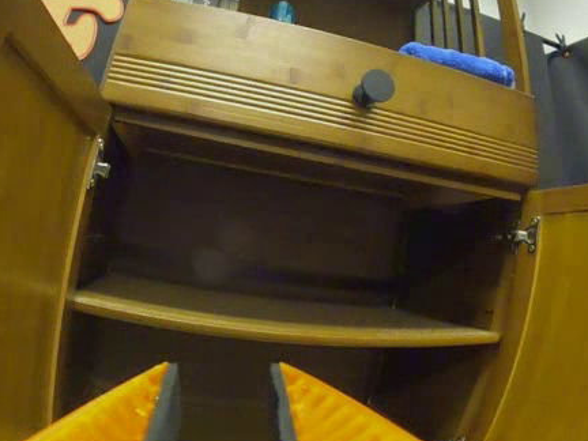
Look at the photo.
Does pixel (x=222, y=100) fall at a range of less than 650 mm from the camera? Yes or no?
yes

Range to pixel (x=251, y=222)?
65.6 cm or so.

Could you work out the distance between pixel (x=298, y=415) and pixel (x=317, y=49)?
roughly 41.8 cm

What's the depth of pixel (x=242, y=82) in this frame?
That's 40.7 cm.

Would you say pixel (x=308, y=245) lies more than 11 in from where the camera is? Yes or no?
yes

